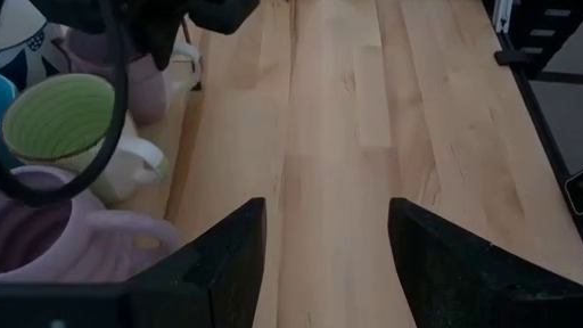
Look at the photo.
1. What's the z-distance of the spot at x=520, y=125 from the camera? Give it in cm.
49.6
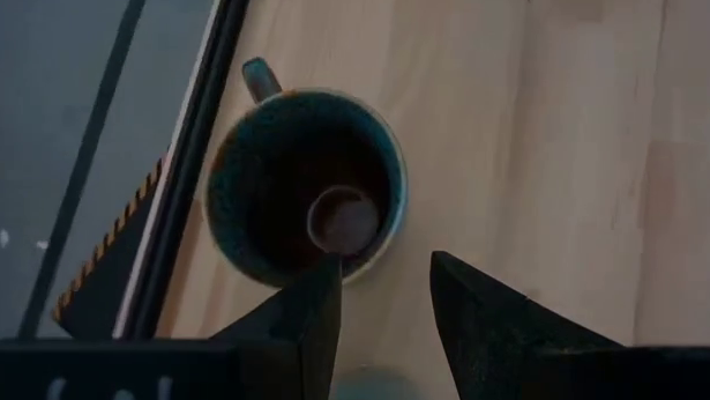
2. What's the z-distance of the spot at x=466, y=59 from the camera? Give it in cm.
29.3
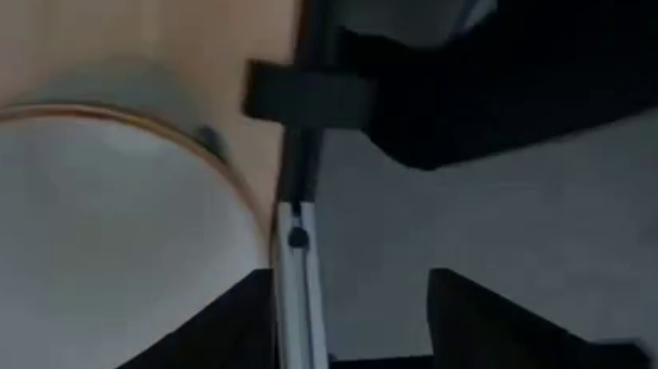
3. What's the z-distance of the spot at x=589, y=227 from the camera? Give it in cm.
113.0
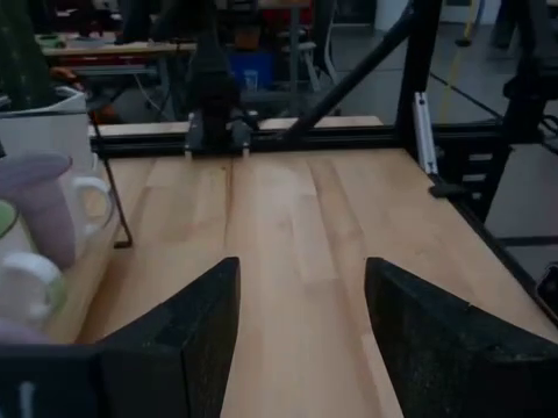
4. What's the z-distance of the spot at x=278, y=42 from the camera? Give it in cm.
307.5
